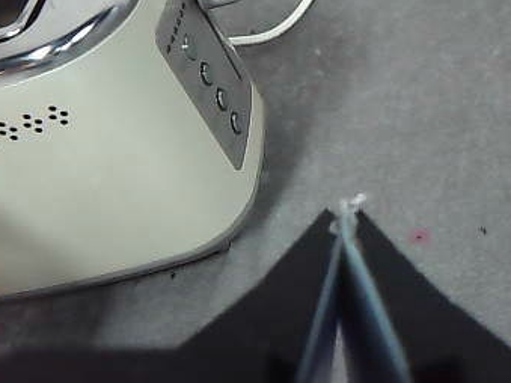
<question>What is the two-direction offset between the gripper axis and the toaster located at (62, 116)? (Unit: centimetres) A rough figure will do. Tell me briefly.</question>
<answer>It's 14 cm to the left and 6 cm down.</answer>
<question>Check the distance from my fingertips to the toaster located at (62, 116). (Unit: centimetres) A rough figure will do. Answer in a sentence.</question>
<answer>The toaster located at (62, 116) is located 23 cm from the end effector's fingertips.</answer>
